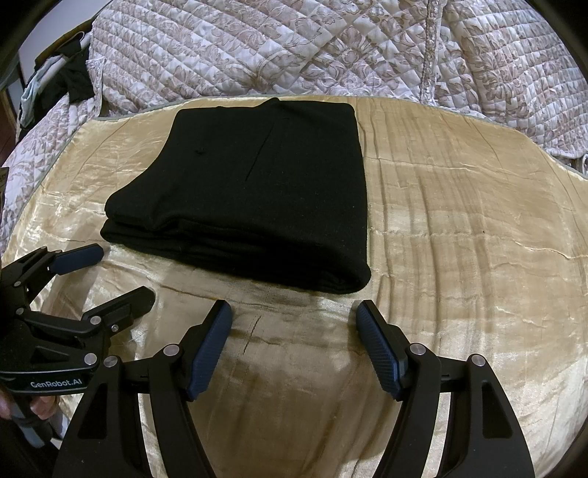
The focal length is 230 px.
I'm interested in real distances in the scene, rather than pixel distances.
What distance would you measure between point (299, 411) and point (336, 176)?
5.21 inches

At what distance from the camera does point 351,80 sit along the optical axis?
30.3 centimetres

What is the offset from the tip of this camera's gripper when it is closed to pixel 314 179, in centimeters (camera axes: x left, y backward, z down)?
(-1.2, -0.5, -7.7)

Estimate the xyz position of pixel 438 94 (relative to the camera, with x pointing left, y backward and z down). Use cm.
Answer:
(-26.1, -27.2, -27.2)

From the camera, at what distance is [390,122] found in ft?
0.696

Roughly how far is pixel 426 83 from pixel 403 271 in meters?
0.370

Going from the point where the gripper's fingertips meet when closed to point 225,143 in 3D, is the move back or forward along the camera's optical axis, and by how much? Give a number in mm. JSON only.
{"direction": "forward", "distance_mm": 42}

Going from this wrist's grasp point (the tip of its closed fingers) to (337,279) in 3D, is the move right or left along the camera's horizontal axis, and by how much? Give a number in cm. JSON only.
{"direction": "right", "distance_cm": 2.2}

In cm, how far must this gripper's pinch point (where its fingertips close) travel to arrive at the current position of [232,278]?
4.1

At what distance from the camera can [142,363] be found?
0.213ft

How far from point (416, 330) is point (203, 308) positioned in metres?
0.118

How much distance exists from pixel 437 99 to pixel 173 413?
0.491 m

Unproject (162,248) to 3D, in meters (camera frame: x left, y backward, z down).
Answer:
(0.087, -0.134, 0.001)

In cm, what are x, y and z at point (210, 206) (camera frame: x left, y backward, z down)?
(4.6, -11.8, -2.2)

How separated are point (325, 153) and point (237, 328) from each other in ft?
0.417

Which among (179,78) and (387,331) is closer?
(387,331)

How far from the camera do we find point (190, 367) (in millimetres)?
65

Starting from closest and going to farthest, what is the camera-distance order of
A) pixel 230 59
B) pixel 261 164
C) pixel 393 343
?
1. pixel 393 343
2. pixel 261 164
3. pixel 230 59

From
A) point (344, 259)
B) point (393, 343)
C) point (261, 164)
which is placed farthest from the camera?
point (261, 164)

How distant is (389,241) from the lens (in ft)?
0.449

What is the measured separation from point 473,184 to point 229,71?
0.410 metres

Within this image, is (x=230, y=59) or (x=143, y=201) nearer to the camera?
(x=143, y=201)

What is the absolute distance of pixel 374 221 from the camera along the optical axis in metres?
0.147

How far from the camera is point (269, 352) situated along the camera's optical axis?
0.102m

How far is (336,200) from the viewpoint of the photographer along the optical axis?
0.123 meters

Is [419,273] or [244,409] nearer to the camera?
[244,409]

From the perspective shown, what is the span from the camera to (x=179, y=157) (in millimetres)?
168
